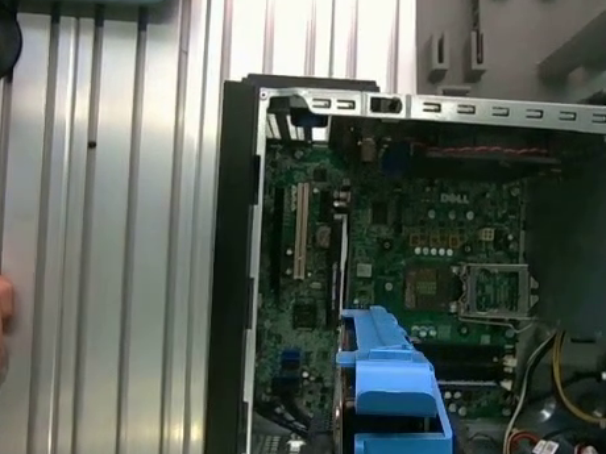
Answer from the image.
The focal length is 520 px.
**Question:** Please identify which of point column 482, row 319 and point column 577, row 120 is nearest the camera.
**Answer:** Point column 577, row 120.

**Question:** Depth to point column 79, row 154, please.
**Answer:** 0.506 meters.

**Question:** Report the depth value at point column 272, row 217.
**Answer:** 0.475 meters.

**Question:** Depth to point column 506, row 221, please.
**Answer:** 0.470 meters.

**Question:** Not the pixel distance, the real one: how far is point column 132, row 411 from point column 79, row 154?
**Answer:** 0.243 meters.

